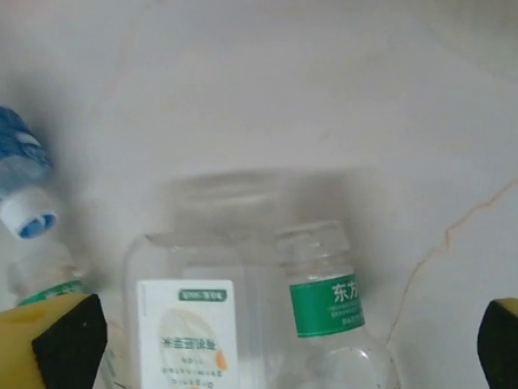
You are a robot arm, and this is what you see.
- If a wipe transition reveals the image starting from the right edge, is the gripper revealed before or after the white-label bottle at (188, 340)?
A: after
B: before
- B: before
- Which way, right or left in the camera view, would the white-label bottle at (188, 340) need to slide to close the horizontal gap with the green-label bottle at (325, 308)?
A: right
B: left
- A: right
